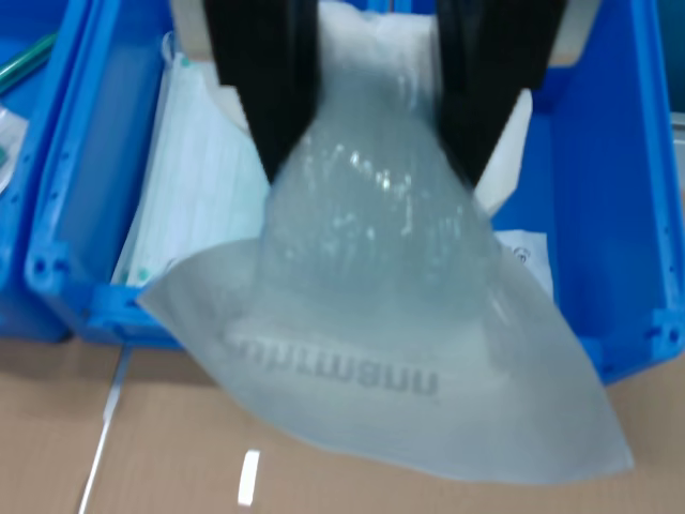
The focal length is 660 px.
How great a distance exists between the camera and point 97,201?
34.9 cm

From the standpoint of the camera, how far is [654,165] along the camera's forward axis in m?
0.345

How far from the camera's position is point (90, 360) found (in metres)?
0.386

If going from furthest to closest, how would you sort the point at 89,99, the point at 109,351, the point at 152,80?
the point at 152,80
the point at 109,351
the point at 89,99

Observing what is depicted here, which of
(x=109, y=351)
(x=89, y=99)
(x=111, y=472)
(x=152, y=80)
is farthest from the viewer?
(x=152, y=80)

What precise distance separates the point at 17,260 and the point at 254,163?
0.171 meters

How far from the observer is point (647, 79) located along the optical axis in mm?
365

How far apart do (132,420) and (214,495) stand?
6.3 centimetres

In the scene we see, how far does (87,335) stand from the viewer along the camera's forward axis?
369 millimetres

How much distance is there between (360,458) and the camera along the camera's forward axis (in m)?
0.374

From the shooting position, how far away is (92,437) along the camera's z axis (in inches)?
14.28

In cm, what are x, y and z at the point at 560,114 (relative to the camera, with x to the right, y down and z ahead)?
(15.3, -10.1, 47.5)

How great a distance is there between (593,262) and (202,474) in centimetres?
25.4

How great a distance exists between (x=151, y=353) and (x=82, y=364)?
3.8 cm

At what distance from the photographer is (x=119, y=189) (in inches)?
15.16

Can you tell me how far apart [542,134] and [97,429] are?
0.355 meters

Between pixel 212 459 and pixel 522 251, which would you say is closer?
pixel 212 459

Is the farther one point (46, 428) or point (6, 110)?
point (6, 110)

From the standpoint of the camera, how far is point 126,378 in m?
0.382

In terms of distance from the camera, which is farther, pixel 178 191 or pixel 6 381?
pixel 178 191

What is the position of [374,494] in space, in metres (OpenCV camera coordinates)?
(0.016, 0.131, 0.365)

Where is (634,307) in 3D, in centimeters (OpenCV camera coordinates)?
(15.0, 2.7, 34.6)

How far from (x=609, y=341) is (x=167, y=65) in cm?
33.0
